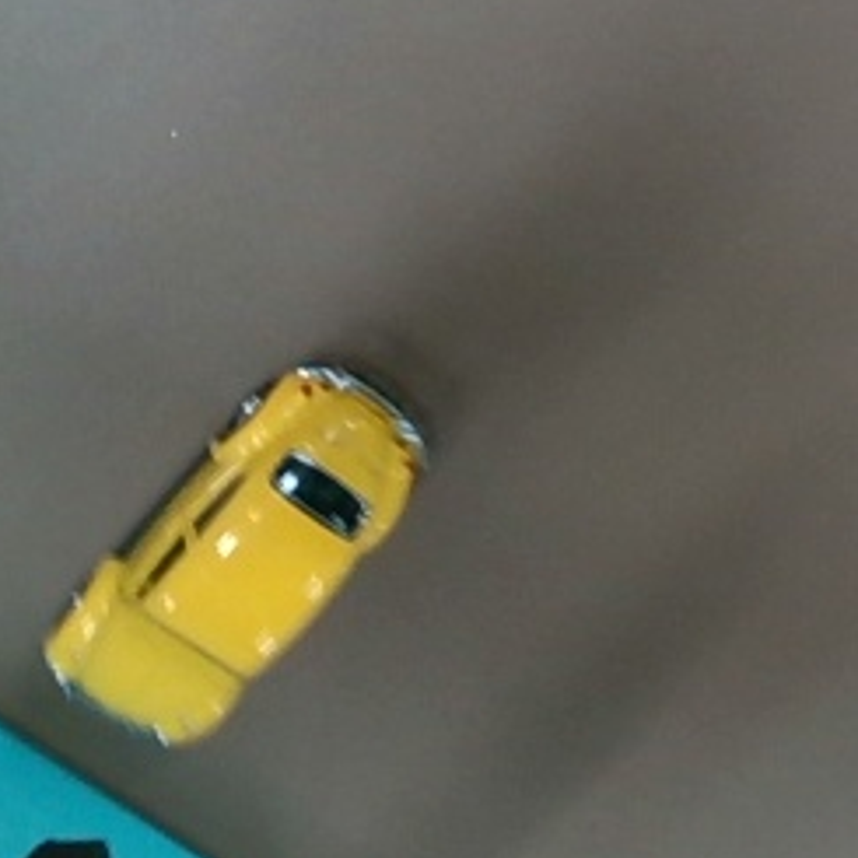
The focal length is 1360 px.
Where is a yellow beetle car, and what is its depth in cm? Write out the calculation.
Pixel: (306, 478)
Edges: (102, 708), (385, 392)
Apparent span = √((385 − 102)² + (708 − 392)²) = 424 px
True span ≈ 10.7 cm
Depth = focal length × true span / apparent span = 1360 × 10.7 / 424 = 34.3 cm
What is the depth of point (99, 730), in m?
0.37
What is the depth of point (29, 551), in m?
0.35
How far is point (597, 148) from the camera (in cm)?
34.5
